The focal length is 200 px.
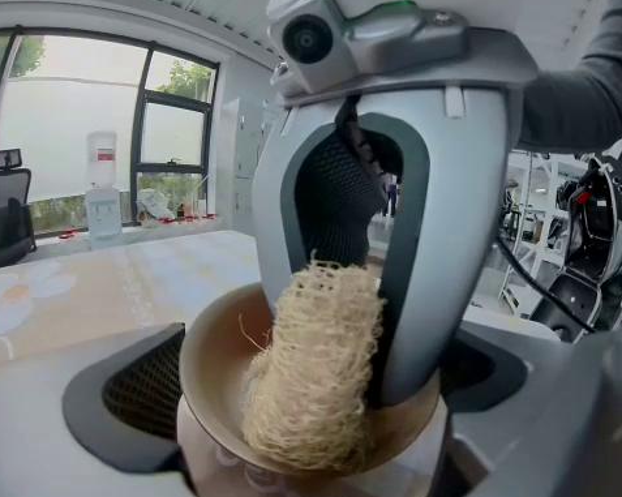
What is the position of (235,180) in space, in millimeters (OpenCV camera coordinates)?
(-832, -734, 2000)

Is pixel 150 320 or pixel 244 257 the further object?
pixel 244 257

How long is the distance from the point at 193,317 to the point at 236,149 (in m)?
2.191

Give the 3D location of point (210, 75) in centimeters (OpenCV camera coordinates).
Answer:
(-137.4, -230.4, 190.3)

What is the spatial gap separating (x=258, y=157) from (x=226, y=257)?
2.205 metres

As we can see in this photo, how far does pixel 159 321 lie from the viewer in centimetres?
14.3

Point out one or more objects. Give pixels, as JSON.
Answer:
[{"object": "straw-coloured loofah scrubber", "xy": [313, 377]}, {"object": "tan bowl", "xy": [210, 377]}]

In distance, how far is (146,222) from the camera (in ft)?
5.791

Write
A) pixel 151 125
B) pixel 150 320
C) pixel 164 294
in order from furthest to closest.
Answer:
1. pixel 151 125
2. pixel 164 294
3. pixel 150 320

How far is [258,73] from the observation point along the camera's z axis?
2.146 metres

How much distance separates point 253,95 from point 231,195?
5.057 feet

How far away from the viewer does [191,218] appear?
2.090 metres

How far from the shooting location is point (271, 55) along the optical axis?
6.740ft

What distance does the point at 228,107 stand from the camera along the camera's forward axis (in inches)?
73.16

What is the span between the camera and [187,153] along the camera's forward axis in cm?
207.0

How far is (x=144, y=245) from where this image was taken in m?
0.291

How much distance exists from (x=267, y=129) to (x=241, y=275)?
7.982 ft

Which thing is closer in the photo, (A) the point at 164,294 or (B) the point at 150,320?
(B) the point at 150,320
